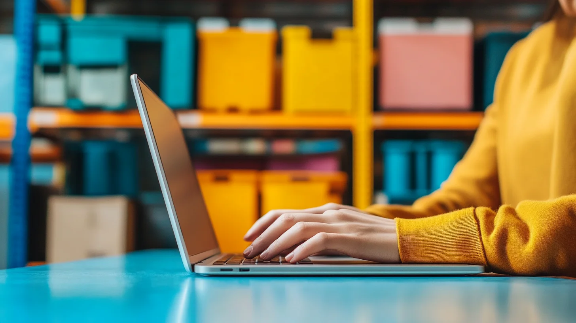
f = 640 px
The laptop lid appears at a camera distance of 20.7 inches.
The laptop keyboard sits 20.7 inches from the camera.
